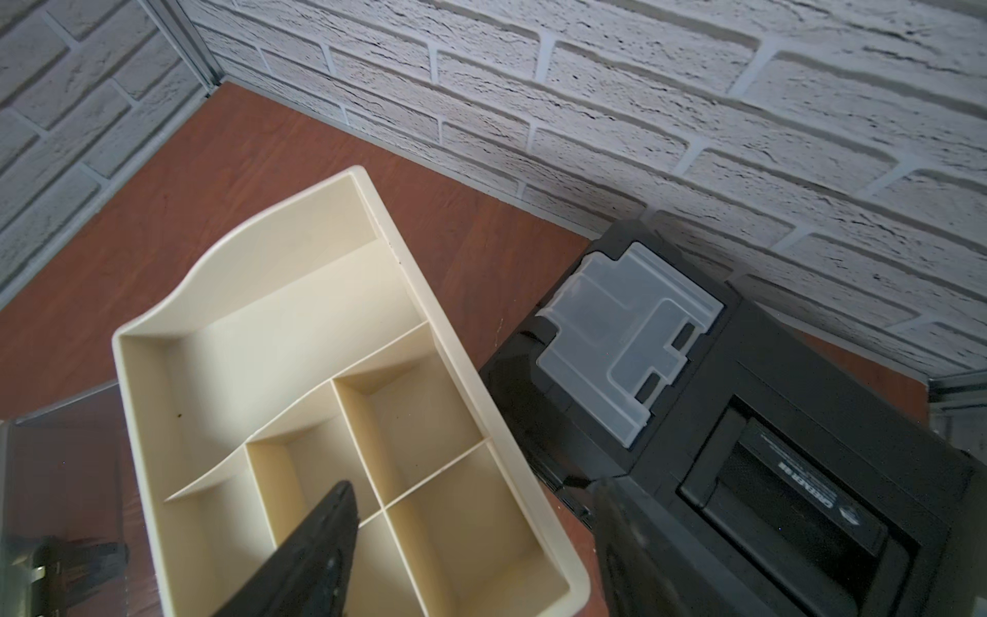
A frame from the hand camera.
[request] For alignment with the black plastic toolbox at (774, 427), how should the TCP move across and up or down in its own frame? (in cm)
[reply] Right: 19.3 cm, down: 8.1 cm
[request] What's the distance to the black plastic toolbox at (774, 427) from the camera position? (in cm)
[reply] 22.7 cm
